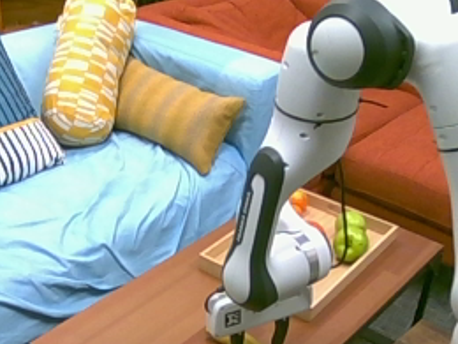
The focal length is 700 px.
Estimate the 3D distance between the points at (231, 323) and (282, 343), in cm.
13.8
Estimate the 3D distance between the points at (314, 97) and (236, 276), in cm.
28.9
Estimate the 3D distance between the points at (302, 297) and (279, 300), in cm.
23.4
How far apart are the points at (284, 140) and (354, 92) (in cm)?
10.9
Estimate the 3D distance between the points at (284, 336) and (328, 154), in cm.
44.3
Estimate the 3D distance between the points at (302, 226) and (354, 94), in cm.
24.5
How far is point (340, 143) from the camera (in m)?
0.947
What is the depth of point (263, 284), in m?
1.018
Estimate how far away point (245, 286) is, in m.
1.038
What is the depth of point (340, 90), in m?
0.896
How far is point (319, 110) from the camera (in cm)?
91.1
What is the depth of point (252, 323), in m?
1.232
